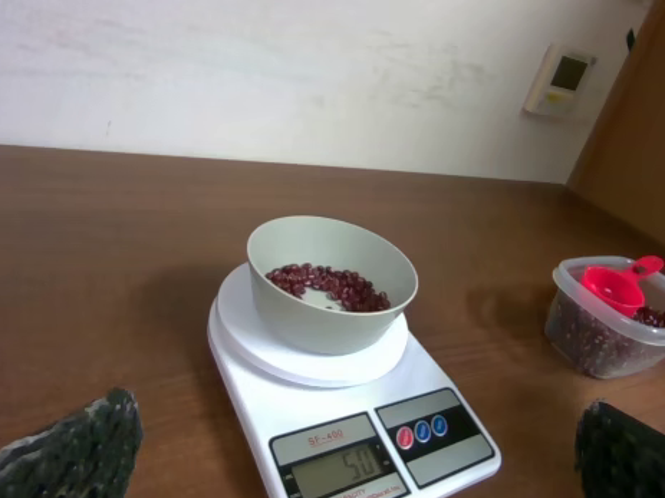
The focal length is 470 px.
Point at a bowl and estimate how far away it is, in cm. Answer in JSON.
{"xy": [323, 323], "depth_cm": 27.9}
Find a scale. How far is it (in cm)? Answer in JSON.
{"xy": [252, 376], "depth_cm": 29.2}
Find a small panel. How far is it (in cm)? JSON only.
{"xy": [563, 76], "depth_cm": 86.6}
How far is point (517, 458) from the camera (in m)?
0.330
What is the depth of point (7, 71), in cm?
47.6
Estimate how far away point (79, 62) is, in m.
0.502
